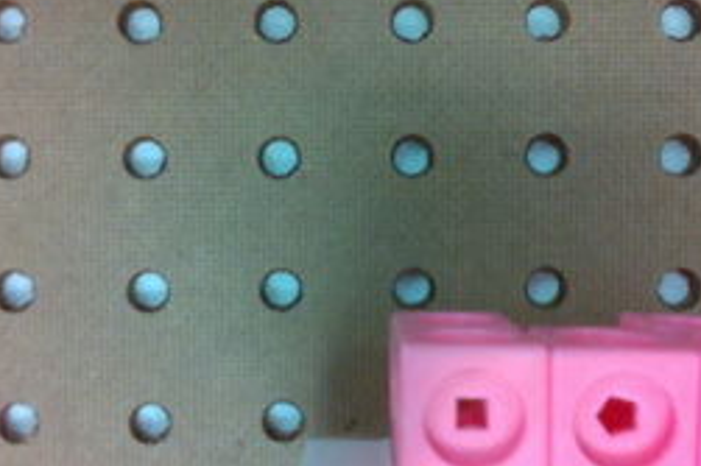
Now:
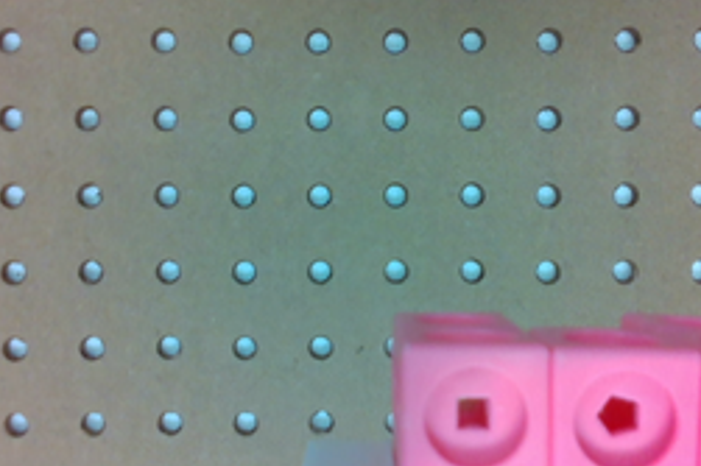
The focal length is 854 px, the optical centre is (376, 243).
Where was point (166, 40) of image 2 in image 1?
out of view
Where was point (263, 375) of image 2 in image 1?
out of view
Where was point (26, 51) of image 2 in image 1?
out of view
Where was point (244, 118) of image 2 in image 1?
[147, 22]
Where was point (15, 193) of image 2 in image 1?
out of view
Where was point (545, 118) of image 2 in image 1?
[674, 21]
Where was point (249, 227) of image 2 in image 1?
[157, 213]
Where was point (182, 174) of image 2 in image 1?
[38, 120]
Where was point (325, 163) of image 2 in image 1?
[289, 100]
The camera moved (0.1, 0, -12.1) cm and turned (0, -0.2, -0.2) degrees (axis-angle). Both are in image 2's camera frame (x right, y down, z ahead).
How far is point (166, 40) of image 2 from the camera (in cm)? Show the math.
In image 1: out of view, so can't triangulate
Estimated depth ≈ 28.4 cm
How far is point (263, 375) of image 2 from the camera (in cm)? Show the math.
In image 1: out of view, so can't triangulate
Estimated depth ≈ 28.6 cm
